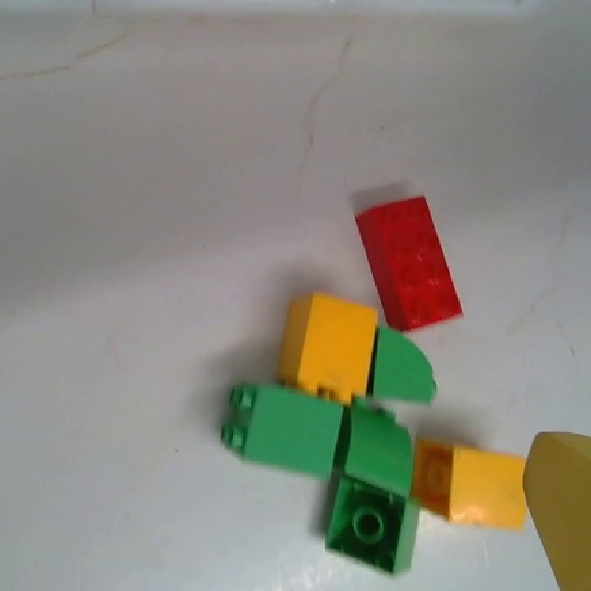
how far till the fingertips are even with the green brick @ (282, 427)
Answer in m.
0.098 meters
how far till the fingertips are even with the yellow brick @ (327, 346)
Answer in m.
0.122 meters
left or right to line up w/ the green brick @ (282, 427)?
right
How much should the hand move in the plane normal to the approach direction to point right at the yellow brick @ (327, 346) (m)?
0.031 meters right, 0.058 meters down
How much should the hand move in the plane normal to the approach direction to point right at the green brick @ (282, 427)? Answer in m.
0.012 meters right, 0.082 meters down
